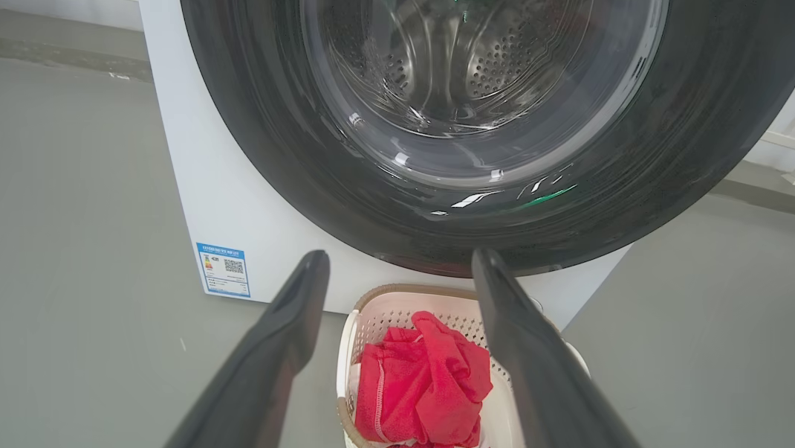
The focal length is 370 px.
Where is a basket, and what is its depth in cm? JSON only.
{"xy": [377, 312], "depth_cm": 52.4}
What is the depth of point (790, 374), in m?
0.69
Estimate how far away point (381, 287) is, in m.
0.53
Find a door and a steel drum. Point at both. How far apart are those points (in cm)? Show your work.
Door: pixel (705, 126), depth: about 31.4 cm
Steel drum: pixel (459, 53), depth: about 41.8 cm
Gap across the image: about 22.6 cm
Depth gap = 41.8 - 31.4 = 10.4 cm
Straight-line distance = sqrt(gap across the image^2 + depth gap^2) = sqrt(22.6^2 + 10.4^2) = 24.9 cm
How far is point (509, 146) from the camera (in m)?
0.44
